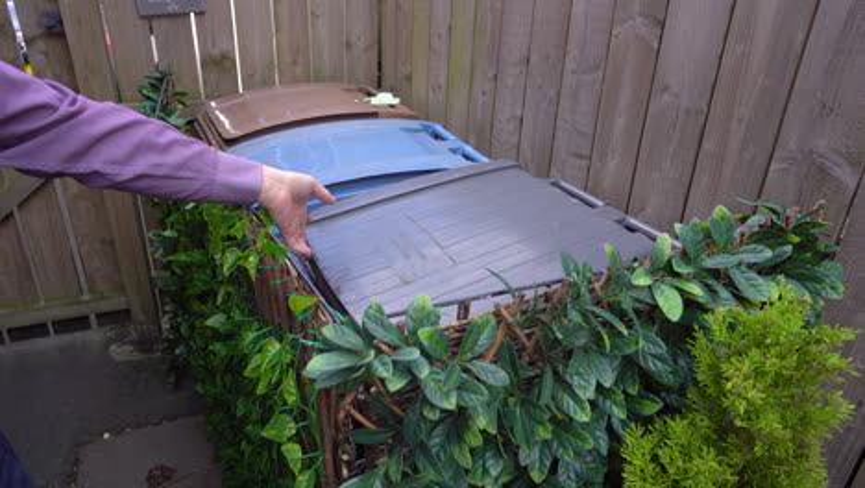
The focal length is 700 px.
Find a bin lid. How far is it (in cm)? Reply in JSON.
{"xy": [459, 239], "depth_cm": 123.8}
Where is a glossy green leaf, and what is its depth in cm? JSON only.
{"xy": [331, 363], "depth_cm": 88.9}
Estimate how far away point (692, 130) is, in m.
1.399
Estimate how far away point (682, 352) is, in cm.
111.1
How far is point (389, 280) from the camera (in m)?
1.163
